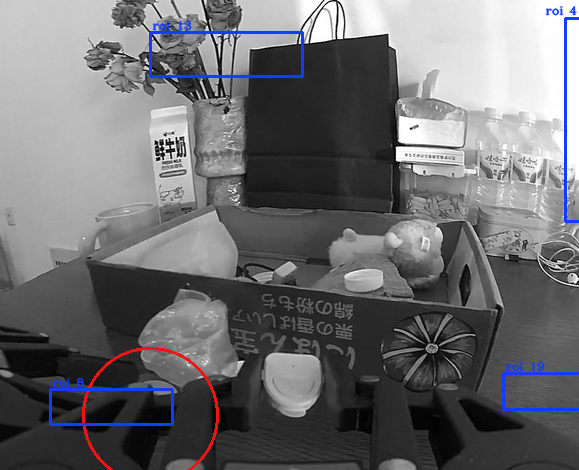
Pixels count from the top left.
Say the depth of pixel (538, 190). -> 50.0 cm
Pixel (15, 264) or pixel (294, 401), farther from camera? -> pixel (15, 264)
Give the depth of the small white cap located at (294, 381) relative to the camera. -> 12.0 cm
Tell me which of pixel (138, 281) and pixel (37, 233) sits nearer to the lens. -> pixel (138, 281)
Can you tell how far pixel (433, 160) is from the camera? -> 46.6 cm
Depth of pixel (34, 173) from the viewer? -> 111.6 cm
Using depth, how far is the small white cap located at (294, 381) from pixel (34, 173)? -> 142.6 cm
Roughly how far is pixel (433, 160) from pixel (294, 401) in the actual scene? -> 43.4 cm
